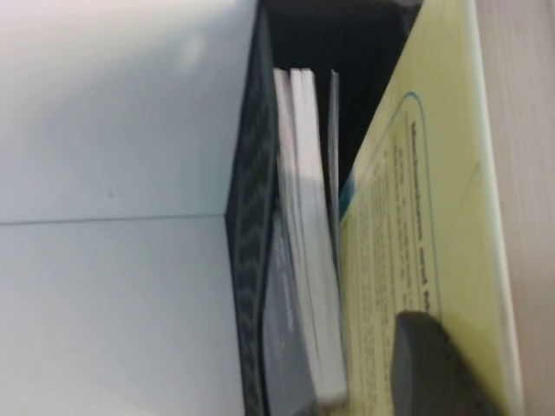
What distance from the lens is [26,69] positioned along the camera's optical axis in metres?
0.348

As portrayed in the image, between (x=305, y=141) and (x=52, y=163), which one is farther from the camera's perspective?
(x=52, y=163)

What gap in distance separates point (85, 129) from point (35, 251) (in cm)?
16.3

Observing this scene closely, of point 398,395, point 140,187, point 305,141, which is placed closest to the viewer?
point 398,395

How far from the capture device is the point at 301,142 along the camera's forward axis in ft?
0.950

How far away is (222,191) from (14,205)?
191 mm

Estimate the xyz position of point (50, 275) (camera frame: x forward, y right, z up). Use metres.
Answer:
(0.500, -0.212, -0.057)

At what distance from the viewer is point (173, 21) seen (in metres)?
0.332

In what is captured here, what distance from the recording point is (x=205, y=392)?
479 millimetres

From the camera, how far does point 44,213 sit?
50.5cm

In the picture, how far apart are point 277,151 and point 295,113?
0.090 feet

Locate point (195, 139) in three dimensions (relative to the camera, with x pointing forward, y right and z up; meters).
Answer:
(0.446, -0.067, 0.064)

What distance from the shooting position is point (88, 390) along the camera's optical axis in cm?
45.8

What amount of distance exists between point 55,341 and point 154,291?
0.097 meters

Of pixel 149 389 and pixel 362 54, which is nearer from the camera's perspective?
pixel 362 54

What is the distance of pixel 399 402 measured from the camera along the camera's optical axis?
101 mm

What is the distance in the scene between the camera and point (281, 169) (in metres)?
0.281

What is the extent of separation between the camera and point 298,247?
0.262 metres

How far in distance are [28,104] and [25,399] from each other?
0.806ft

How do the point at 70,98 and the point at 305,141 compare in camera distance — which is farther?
the point at 70,98

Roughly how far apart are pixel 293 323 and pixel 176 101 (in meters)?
0.213

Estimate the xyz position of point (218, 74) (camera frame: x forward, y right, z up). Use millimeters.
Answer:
(381, -40, 102)

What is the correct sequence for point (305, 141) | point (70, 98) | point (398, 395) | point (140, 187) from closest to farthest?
point (398, 395) → point (305, 141) → point (70, 98) → point (140, 187)
